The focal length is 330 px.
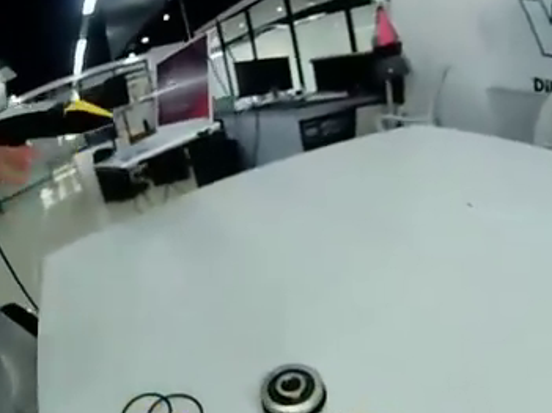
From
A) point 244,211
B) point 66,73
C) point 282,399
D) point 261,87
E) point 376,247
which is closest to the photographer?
point 282,399

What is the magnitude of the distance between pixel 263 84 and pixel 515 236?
2605 millimetres

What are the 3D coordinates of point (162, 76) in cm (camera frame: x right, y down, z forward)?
(-33.7, -40.8, 92.0)

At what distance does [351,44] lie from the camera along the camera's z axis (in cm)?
319.9

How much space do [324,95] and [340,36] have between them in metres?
1.22

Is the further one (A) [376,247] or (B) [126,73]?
(B) [126,73]

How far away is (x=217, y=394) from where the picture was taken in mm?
211

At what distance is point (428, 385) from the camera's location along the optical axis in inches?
7.44

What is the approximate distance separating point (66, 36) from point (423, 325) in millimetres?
4790

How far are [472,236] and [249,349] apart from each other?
0.984 ft

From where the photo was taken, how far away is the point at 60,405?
8.00 inches

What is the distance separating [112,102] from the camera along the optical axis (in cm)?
309.2

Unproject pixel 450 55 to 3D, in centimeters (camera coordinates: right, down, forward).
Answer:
(117.4, -107.2, 188.1)

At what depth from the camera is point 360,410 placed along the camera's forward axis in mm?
182

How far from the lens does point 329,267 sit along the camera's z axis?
0.35 metres

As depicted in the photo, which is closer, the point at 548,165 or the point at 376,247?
the point at 376,247

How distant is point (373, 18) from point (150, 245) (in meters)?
3.31

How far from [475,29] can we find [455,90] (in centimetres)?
49.1

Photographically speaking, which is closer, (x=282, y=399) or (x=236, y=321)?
(x=282, y=399)

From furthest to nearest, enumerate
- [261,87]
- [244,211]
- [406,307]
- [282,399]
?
[261,87]
[244,211]
[406,307]
[282,399]

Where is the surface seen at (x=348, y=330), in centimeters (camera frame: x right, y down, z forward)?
(6.1, 10.1, 25.6)

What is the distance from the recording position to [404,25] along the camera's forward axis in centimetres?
203.6

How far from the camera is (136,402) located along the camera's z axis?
0.21 meters
